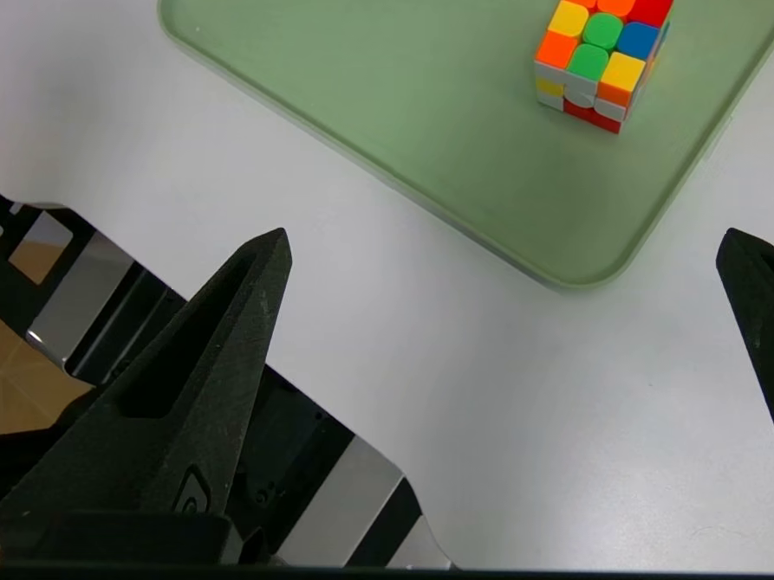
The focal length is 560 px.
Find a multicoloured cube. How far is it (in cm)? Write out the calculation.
Position in the image: (608, 24)
Edges: (548, 25), (648, 68)
Size in the image = √((648 - 548)² + (68 - 25)²) = 109 px
Real size ≈ 5.7 cm
Depth = focal length × real size / size in the image = 560 × 5.7 / 109 = 29.3 cm
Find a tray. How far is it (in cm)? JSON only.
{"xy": [381, 41], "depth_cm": 37.7}
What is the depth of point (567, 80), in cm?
30.3
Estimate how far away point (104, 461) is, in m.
0.066
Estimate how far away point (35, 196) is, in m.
0.417
